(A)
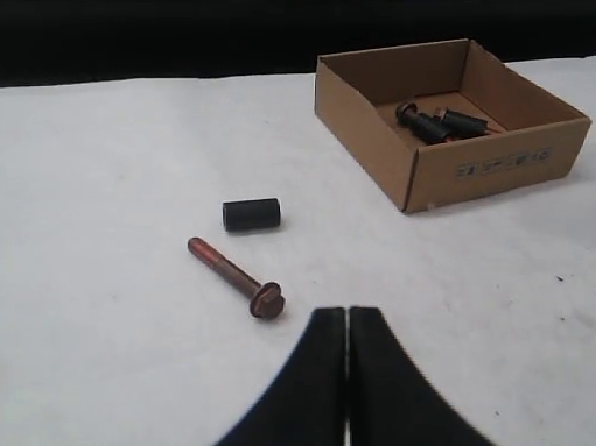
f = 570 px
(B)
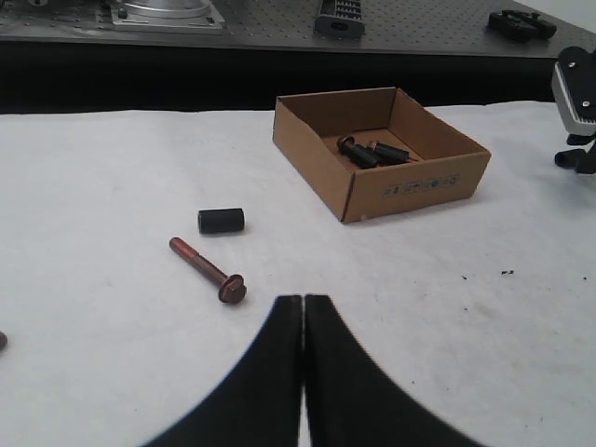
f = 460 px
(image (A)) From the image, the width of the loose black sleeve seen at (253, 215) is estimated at 1.8 centimeters.
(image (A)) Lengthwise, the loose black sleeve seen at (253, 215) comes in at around 3.4 centimeters.
